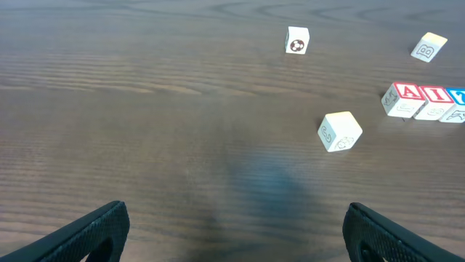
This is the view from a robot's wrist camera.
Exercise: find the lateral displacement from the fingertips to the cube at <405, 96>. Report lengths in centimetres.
right: 20.1

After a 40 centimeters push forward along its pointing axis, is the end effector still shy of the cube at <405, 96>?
nope

